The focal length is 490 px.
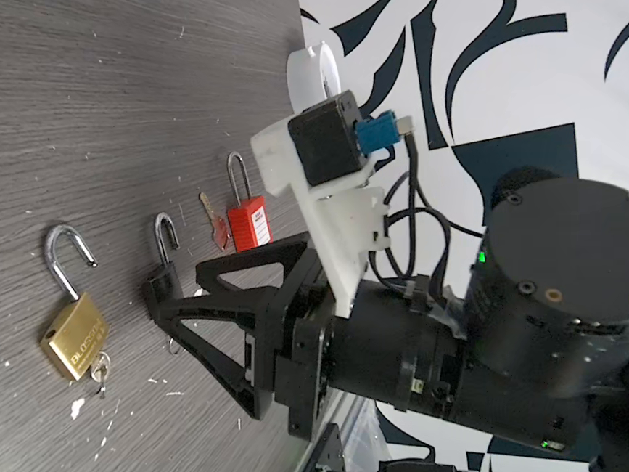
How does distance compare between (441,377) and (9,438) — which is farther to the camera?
(441,377)

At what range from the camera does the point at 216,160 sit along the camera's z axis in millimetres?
407

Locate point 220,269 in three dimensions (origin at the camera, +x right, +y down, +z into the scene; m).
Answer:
(-0.061, 0.020, 0.304)

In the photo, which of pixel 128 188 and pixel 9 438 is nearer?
pixel 9 438

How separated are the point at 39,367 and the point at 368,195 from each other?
0.571 ft

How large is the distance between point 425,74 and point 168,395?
1.831ft

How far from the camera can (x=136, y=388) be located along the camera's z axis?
277mm

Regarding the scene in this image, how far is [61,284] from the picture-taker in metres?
0.225

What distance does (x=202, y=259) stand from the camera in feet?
1.205

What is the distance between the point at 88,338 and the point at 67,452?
0.054 meters

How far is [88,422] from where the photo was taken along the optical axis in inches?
9.34

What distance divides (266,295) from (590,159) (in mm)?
575

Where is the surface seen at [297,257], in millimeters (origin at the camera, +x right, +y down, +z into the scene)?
(-12, 12, 291)

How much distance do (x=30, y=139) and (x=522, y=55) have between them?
623 mm

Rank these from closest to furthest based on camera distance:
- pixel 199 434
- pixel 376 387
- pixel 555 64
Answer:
pixel 376 387 → pixel 199 434 → pixel 555 64

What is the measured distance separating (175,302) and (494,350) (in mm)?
158

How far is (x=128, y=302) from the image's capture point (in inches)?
10.96

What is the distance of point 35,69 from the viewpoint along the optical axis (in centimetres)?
22.9

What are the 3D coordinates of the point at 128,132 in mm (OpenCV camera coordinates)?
(-120, -63, 298)

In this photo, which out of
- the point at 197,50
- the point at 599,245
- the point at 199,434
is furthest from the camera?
the point at 197,50

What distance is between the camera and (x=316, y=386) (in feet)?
0.750

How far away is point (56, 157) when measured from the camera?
9.26 inches

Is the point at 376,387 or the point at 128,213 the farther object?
the point at 128,213
